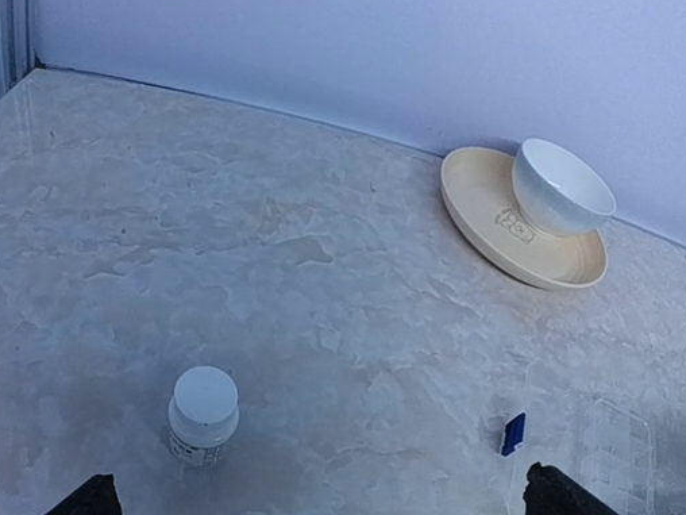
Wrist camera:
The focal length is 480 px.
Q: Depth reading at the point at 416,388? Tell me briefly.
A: Around 30.3 cm.
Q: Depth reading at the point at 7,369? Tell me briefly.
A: Around 22.0 cm.
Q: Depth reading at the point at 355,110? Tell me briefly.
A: Around 52.2 cm.
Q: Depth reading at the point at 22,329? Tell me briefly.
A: Around 24.0 cm.
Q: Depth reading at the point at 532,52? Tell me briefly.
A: Around 46.1 cm.
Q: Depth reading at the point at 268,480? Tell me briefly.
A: Around 23.2 cm.
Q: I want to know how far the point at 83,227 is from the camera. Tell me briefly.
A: Close to 30.6 cm.
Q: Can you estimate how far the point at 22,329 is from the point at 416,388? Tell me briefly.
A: It comes to 25.3 cm.
